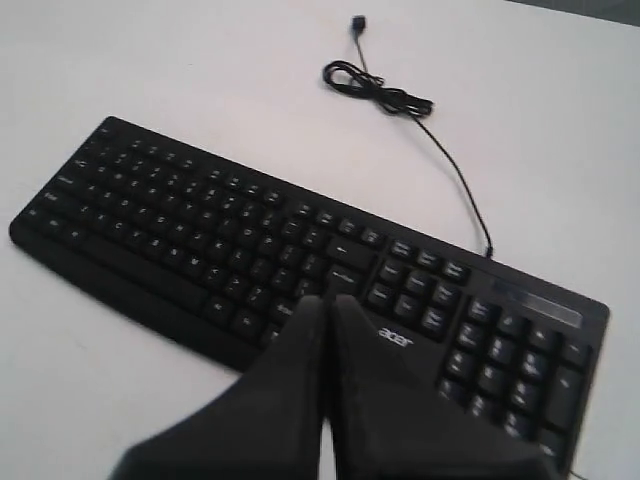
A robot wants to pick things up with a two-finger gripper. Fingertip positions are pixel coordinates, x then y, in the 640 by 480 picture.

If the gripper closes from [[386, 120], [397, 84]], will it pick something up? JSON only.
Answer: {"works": true}

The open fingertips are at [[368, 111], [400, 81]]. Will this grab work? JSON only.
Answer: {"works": true}

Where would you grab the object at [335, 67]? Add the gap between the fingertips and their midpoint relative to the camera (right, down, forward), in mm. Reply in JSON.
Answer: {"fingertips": [[373, 110], [400, 84]], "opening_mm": 41, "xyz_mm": [64, -116, 466]}

